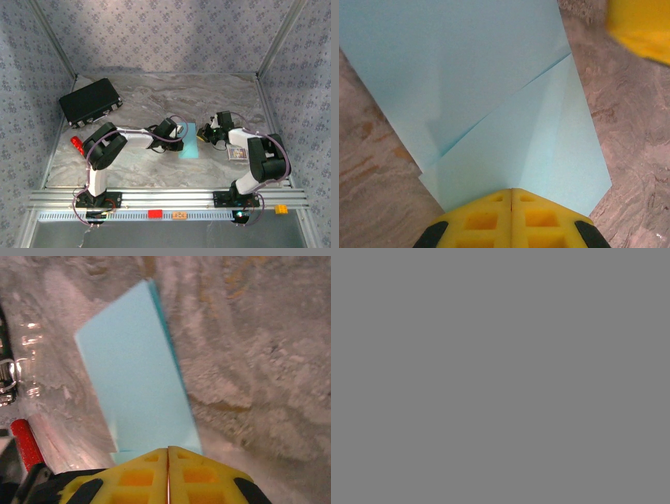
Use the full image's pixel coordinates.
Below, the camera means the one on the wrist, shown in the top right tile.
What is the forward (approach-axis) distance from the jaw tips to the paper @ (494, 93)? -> 16 mm
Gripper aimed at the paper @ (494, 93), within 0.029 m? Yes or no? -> no
